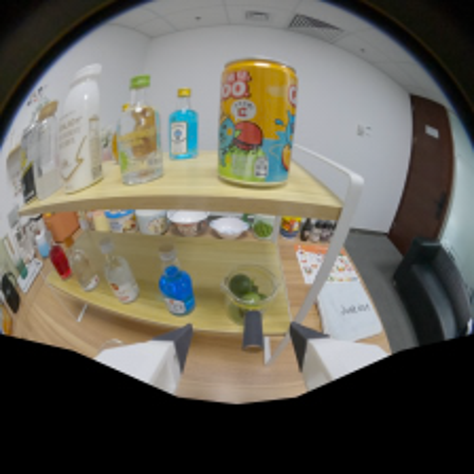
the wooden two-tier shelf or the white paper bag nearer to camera the wooden two-tier shelf
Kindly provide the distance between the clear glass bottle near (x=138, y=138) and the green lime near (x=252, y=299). around 0.181 metres
